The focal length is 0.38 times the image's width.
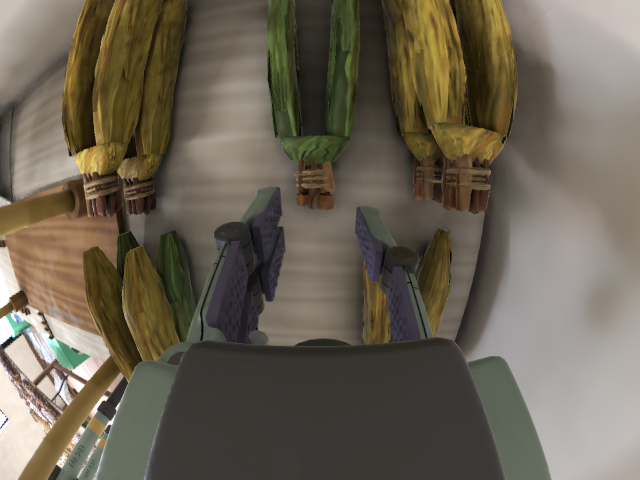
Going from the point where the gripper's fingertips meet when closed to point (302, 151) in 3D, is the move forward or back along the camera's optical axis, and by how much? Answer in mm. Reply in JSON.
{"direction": "forward", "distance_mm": 19}

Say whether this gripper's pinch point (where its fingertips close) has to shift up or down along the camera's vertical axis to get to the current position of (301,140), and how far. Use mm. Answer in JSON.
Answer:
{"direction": "up", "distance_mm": 62}

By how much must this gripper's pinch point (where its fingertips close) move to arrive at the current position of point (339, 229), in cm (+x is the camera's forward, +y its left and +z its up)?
(7.3, -1.7, 0.6)

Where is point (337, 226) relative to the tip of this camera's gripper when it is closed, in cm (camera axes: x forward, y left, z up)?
(7.2, -1.5, 0.9)

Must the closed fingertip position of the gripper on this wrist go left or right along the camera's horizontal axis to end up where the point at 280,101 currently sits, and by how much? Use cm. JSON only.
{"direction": "left", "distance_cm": 2.5}

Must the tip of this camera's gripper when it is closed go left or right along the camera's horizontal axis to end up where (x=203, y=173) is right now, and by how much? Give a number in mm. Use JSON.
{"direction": "left", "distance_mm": 102}

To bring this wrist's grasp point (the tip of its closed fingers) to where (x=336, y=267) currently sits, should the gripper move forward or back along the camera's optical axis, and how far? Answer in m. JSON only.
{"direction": "forward", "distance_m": 0.083}

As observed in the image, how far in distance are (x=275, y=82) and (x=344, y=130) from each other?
5.5cm

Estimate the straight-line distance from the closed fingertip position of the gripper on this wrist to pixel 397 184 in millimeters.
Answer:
100

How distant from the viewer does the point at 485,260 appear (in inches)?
8.53

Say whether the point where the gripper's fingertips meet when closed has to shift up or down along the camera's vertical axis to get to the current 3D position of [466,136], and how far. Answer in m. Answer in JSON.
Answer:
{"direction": "up", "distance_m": 0.053}

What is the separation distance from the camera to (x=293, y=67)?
13.3 centimetres

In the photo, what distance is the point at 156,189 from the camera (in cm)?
19.2

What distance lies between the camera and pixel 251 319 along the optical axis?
0.092 m

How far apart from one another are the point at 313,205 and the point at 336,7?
14.9 centimetres

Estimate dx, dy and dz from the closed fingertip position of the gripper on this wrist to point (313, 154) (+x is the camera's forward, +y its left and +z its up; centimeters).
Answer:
(2.1, 0.4, 5.4)

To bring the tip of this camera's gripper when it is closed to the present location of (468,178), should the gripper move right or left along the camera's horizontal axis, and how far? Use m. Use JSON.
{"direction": "right", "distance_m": 0.083}

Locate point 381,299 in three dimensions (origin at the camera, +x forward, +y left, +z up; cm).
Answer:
(17.4, -4.6, -4.4)

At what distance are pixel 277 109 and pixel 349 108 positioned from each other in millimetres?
46

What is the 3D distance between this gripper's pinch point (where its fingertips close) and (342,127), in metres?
0.073
